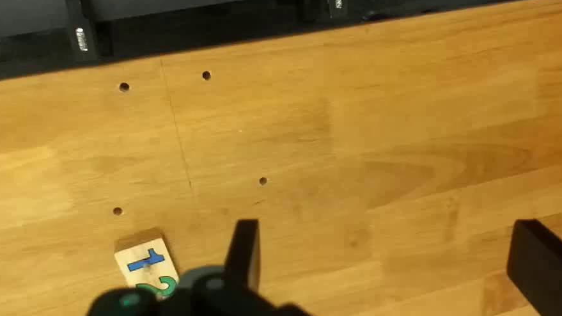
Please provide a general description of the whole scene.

The photo shows a light brown wooden surface with several small dark holes, viewed from above. A small wooden block bearing a blue numeral and a green marking lies near the lower left, partly hidden by dark gripper parts. A black structure runs along the top edge, and another dark part is visible at the right edge.

Tell me how far into the scene the board at pixel (146, 260) sits, measured from the camera.

52.5 cm

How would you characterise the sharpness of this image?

Slightly soft

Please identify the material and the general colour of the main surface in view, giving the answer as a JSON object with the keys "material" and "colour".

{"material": "wood", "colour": "light brown"}

